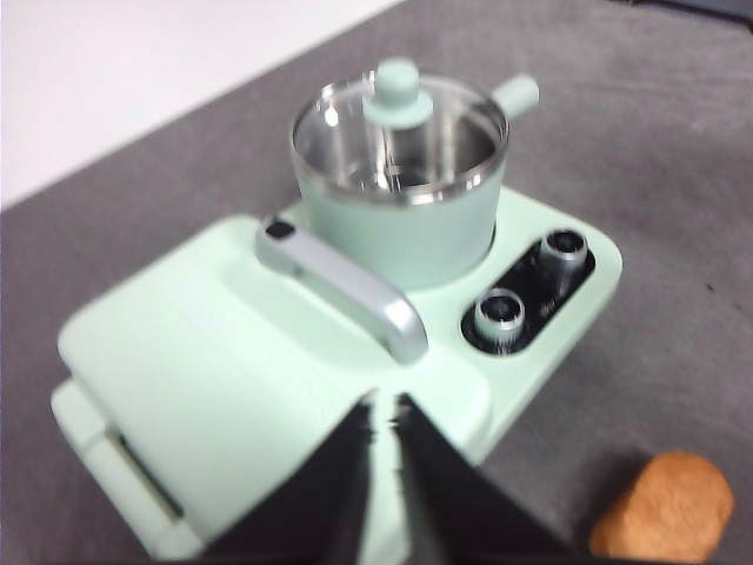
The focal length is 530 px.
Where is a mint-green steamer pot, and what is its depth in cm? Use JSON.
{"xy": [388, 205], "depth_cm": 33.8}
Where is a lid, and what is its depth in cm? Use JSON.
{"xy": [408, 118], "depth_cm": 35.6}
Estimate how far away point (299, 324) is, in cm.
34.6
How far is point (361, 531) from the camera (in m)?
0.102
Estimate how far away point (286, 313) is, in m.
0.353
